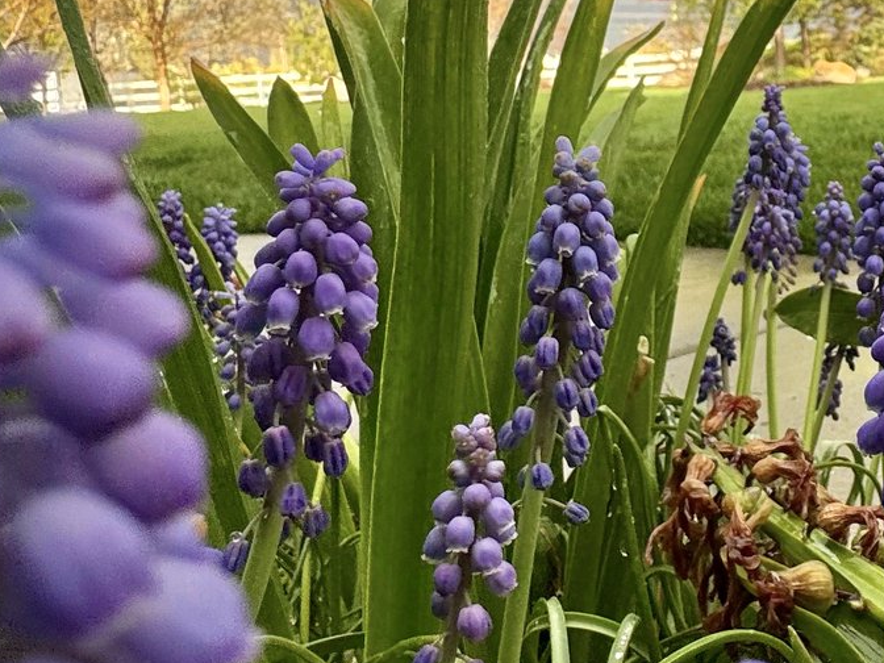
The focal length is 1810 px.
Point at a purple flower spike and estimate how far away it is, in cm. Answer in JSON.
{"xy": [564, 313], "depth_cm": 35.7}
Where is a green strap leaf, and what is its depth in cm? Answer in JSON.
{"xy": [432, 257], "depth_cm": 38.1}
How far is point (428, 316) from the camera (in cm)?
38.1
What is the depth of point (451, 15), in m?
0.376
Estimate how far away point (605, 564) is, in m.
0.465
